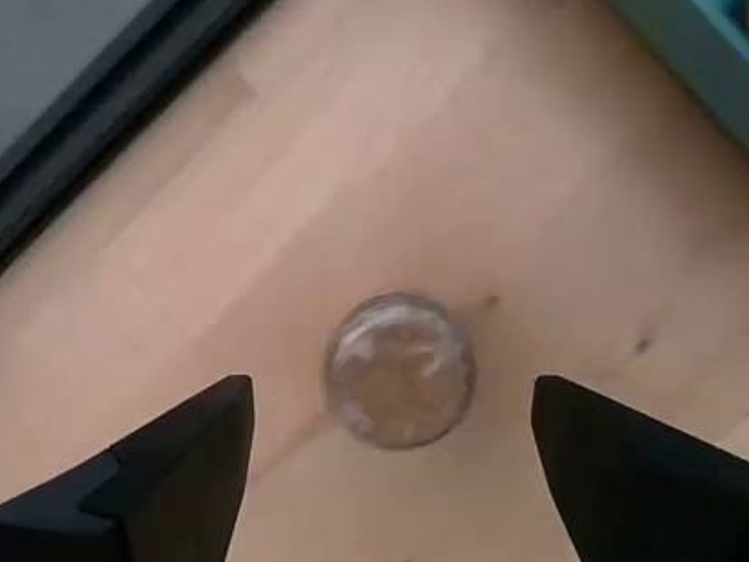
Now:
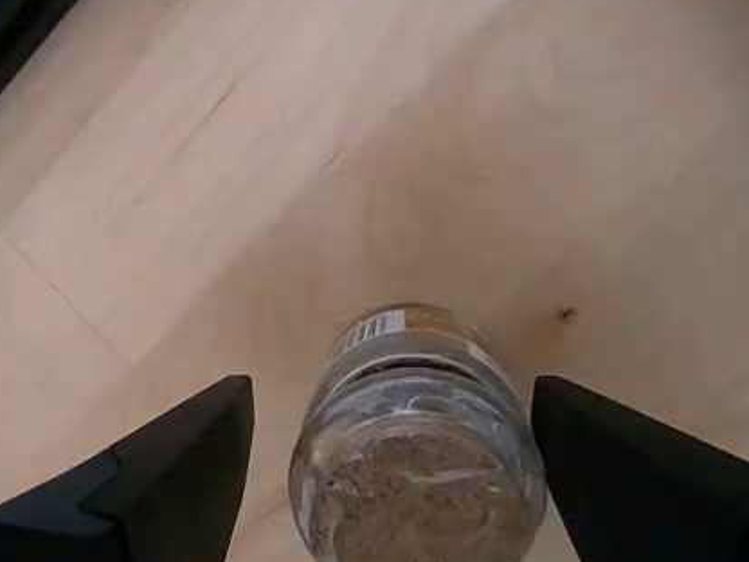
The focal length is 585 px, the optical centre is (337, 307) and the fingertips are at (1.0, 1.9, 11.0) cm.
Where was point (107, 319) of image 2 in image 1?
[177, 307]
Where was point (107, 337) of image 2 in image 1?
[176, 320]
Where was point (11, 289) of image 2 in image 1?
[113, 286]
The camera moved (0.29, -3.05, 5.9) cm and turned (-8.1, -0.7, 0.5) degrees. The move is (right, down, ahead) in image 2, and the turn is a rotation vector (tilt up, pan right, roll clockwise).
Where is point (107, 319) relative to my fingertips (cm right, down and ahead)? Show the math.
Same point in image 1: (177, 307)
Lens distortion: small
Without the rotation = (177, 307) rotated by (8.1, 0.7, -0.5) degrees = (183, 225)
Disparity in y = 225 - 319 = -94 px
Pixels from centre = 225 - 307 = -82 px
Depth = (focal length · move down - pixels from centre · move ahead) / disparity = (585 · (-3.05) - (-82) · 5.9) / (-94) = (-1784.25 - (-483.8)) / (-94) = -1300.45 / (-94) = 13.8 cm
Right of the camera = (x - centre x) · depth / focal length = (107 - 337) · 13.8 / 585 = -5.4 cm
Down from the camera = (y - centre y) · depth / focal length = (319 - 307) · 13.8 / 585 = 0.3 cm
Offset = (right, down, depth) - fingertips = (-5.4, 0.3, 13.8) - (1.0, 1.9, 11.0) = (-6.4, -1.6, 2.8) cm
Is that point where the fingertips would close? no
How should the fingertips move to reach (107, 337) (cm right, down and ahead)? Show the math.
Same point in image 1: (176, 320)
Lens distortion: small
Without the rotation = (176, 320) rotated by (8.1, 0.7, -0.5) degrees = (182, 238)
Disparity in y = 238 - 337 = -99 px
Pixels from centre = 238 - 307 = -69 px
Depth = (focal length · move down - pixels from centre · move ahead) / disparity = (585 · (-3.05) - (-69) · 5.9) / (-99) = (-1784.25 - (-407.1)) / (-99) = -1377.15 / (-99) = 13.9 cm
Right of the camera = (x - centre x) · depth / focal length = (107 - 337) · 13.9 / 585 = -5.5 cm
Down from the camera = (y - centre y) · depth / focal length = (337 - 307) · 13.9 / 585 = 0.7 cm
Offset = (right, down, depth) - fingertips = (-5.5, 0.7, 13.9) - (1.0, 1.9, 11.0) = (-6.5, -1.2, 2.9) cm
Is that point where the fingertips would close? no
